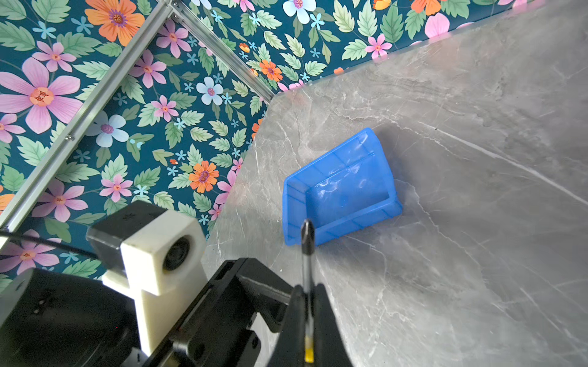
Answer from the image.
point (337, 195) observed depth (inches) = 15.5
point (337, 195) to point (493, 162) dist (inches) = 9.0
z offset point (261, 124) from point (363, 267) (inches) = 17.8
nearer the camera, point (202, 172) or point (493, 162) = point (493, 162)
